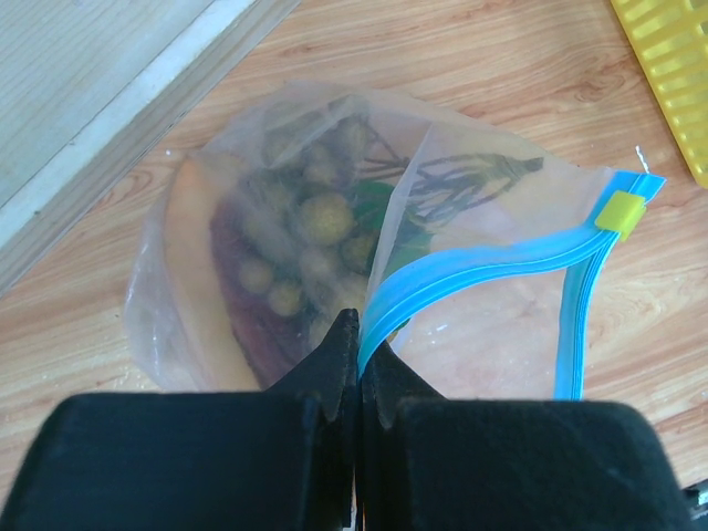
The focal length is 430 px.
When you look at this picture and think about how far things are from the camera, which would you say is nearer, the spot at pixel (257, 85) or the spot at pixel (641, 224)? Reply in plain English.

The spot at pixel (257, 85), it seems.

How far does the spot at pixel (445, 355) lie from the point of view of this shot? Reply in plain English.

Looks like 34.4 cm.

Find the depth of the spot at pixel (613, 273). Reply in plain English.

35.9 cm from the camera.

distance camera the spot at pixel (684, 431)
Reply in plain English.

37.9 cm or so.

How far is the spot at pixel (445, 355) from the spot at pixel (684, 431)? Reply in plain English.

Roughly 23.6 cm.

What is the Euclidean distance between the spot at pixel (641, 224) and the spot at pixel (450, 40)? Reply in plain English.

Close to 21.8 cm.

